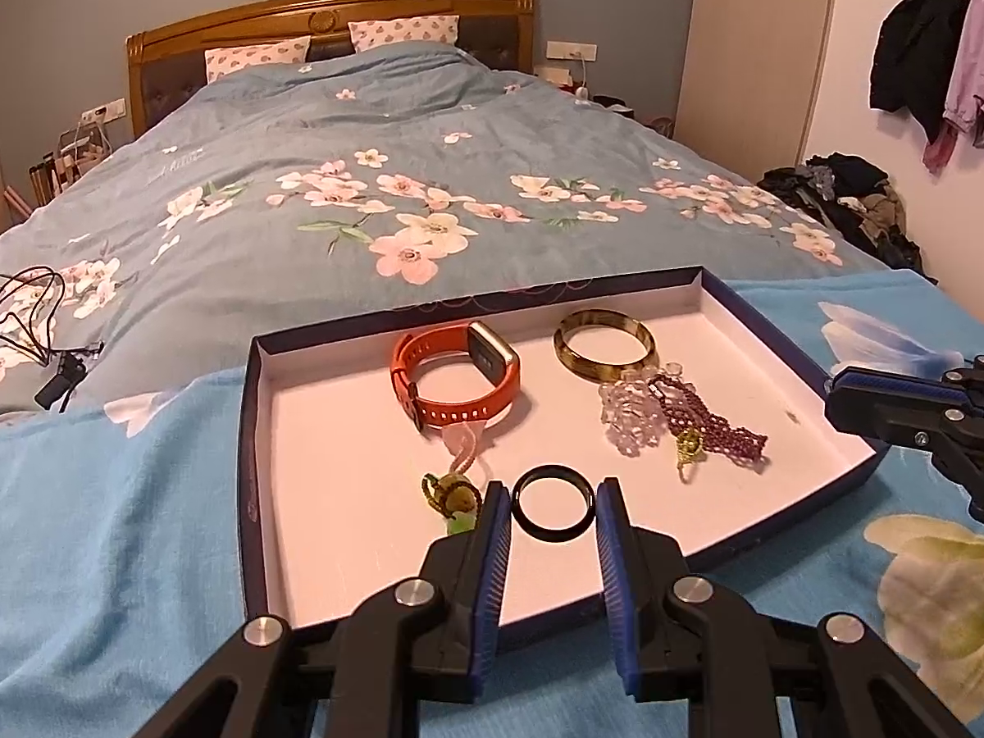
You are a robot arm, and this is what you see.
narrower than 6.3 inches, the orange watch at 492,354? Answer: yes
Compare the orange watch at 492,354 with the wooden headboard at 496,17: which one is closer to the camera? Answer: orange watch
